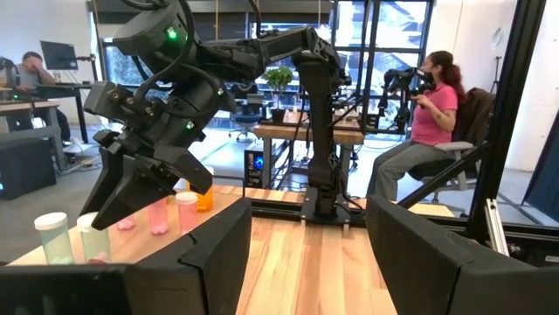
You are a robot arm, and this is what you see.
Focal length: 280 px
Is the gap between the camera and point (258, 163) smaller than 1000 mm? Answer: Nope
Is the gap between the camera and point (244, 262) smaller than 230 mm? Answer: Yep
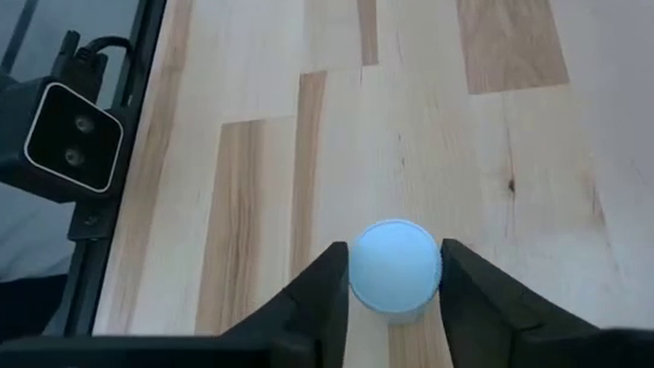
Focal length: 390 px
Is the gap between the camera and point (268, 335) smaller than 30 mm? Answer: Nope
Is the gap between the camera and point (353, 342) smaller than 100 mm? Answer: Nope
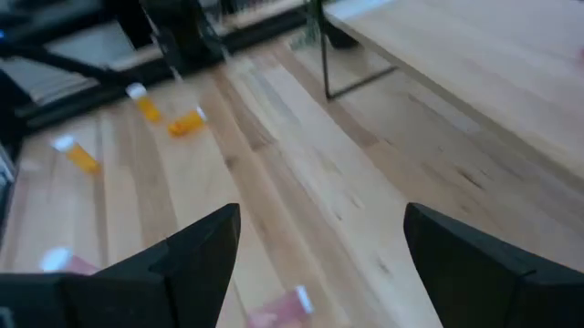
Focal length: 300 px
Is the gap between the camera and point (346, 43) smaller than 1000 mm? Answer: Yep
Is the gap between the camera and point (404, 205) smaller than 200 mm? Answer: Nope
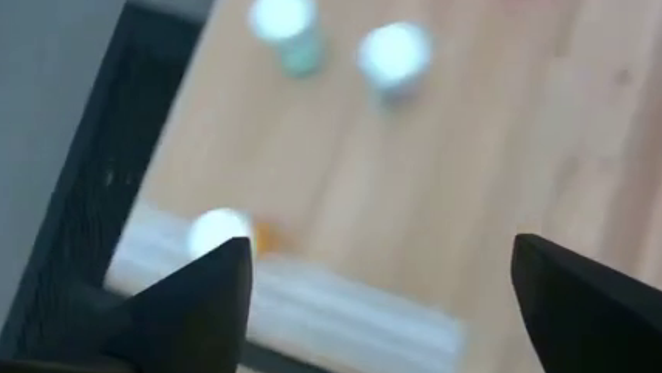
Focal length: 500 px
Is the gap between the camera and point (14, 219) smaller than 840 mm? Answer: Nope
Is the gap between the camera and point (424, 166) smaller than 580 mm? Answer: Yep
